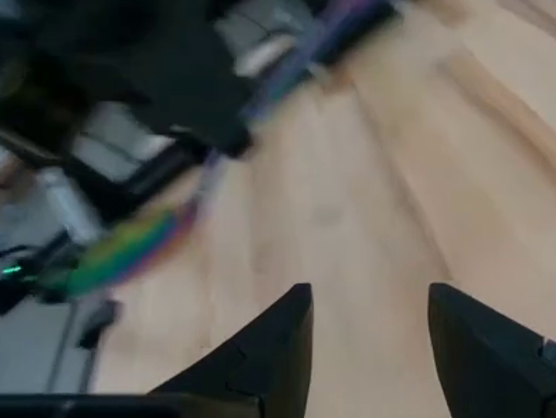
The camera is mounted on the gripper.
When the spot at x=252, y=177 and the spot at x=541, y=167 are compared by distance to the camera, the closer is the spot at x=541, y=167.
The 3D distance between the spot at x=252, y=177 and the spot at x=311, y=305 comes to 36.7 centimeters.
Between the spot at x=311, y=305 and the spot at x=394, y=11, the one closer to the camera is the spot at x=311, y=305.
